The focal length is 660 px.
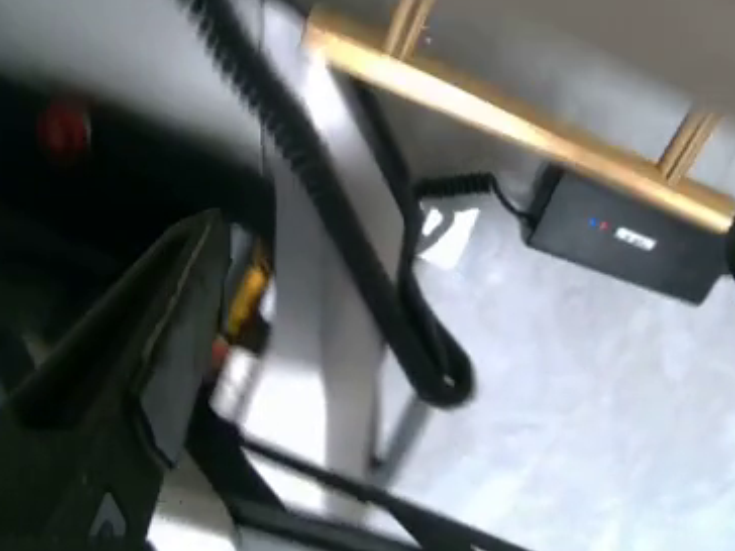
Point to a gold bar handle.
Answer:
[519,116]

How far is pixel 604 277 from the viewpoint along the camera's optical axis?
2.293 ft

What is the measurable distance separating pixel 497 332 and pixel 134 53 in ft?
1.602

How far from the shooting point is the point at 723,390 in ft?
2.431

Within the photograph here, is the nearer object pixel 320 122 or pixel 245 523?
pixel 245 523

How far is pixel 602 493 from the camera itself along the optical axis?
84.4cm

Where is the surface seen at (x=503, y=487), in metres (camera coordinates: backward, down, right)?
(-0.863, 0.278, 0.181)

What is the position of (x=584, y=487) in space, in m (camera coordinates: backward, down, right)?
(-0.844, 0.276, 0.284)

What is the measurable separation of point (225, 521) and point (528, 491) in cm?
69.5

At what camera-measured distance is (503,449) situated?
830 millimetres

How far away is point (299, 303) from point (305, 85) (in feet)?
0.493

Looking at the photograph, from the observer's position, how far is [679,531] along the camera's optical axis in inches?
33.89

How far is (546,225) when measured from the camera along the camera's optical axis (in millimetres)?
650

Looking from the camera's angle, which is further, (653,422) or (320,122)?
(653,422)

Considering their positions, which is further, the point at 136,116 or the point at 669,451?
the point at 669,451

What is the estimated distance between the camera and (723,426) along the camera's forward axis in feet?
2.514

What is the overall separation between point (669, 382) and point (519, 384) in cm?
17.5

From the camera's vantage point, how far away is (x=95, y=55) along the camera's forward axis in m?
0.413
